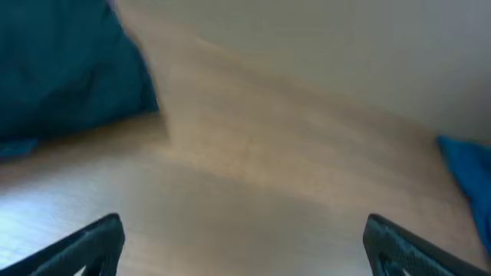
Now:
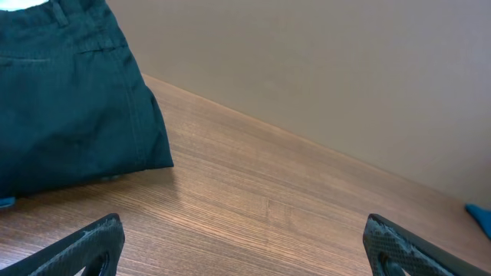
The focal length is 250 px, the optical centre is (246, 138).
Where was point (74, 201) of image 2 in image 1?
[81, 143]
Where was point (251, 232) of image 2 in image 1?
[231, 164]
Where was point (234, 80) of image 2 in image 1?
[219, 15]
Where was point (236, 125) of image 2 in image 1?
[223, 63]
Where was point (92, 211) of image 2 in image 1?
[97, 150]
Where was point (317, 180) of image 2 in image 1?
[297, 116]
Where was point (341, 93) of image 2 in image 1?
[328, 28]
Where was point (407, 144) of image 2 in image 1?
[389, 80]
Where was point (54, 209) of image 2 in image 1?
[67, 150]
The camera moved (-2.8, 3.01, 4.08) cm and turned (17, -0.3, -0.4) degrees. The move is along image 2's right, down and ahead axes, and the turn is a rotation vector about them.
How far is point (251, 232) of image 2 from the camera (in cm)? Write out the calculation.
Match in image 1: (231, 164)
Lens distortion: small
With the camera's turn undone = (231, 164) rotated by (-17, 0.3, 0.4) degrees = (231, 244)
Shift in x = 231 - 251 = -20 px
Pixels from centre = 231 - 246 = -15 px
Depth = (focal length × move right - pixels from centre × move ahead) / shift = (250 × (-2.8) - (-15) × 4.08) / (-20) = (-700 - (-61.2)) / (-20) = -638.8 / (-20) = 31.9 cm
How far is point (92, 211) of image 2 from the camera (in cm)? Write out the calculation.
Match in image 1: (97, 150)
Lens distortion: small
With the camera's turn undone = (97, 150) rotated by (-17, 0.3, 0.4) degrees = (89, 226)
Shift in y = 226 - 211 = 15 px
Pixels from centre = 226 - 138 = 88 px
Depth = (focal length × move down - pixels from centre × move ahead) / shift = (250 × 3.01 - 88 × 4.08) / 15 = (752.5 - 359.04) / 15 = 393.46 / 15 = 26.2 cm
